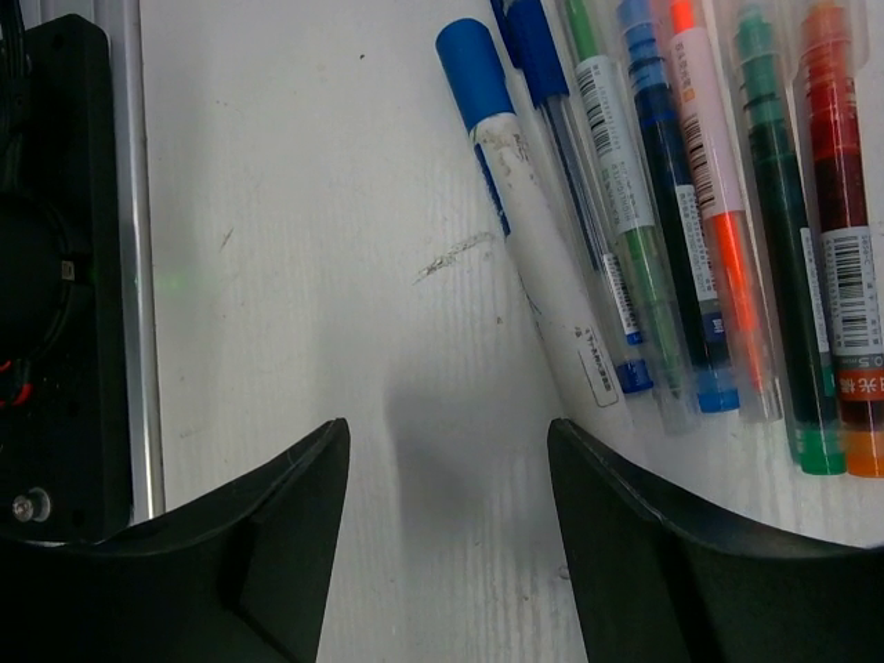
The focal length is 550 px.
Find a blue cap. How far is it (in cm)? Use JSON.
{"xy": [464, 44], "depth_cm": 15.2}
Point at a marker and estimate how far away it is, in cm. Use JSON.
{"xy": [705, 120], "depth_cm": 13.8}
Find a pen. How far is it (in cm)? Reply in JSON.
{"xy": [811, 413], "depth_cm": 12.9}
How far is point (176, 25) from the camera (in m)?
0.203
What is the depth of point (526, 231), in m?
0.146
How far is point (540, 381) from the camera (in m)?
0.156
